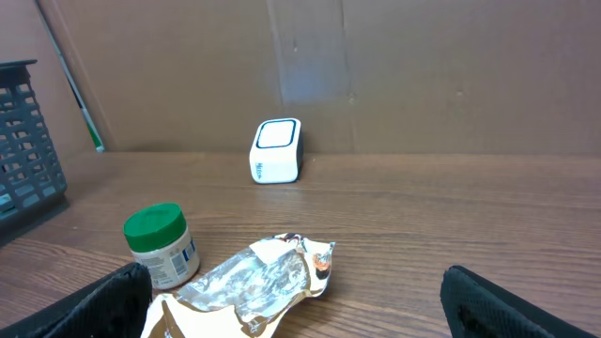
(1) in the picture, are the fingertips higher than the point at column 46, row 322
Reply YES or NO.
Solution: YES
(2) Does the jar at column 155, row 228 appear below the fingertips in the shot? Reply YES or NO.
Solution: NO
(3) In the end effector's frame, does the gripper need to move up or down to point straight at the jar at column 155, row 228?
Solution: down
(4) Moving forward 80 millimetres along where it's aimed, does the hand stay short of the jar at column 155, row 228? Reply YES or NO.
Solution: YES
